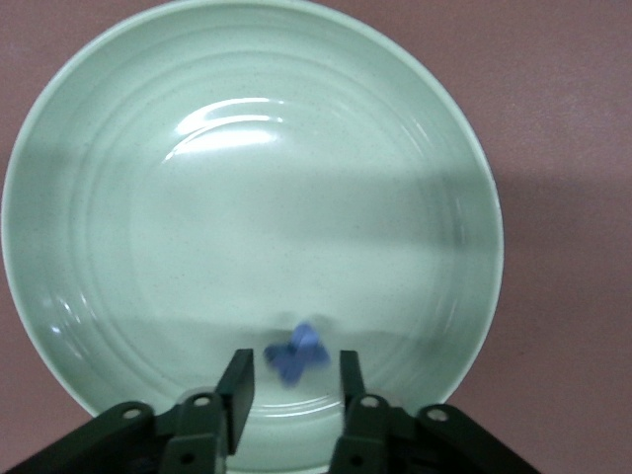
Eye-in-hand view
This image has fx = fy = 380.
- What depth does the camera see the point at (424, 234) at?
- 0.17 meters
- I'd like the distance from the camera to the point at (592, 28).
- 0.15 meters
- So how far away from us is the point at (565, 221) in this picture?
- 0.17 meters
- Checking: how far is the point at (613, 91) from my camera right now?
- 0.16 meters
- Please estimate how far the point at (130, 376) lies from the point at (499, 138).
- 0.20 meters
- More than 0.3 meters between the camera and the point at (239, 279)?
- No
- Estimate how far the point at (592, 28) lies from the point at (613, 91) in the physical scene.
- 0.03 meters
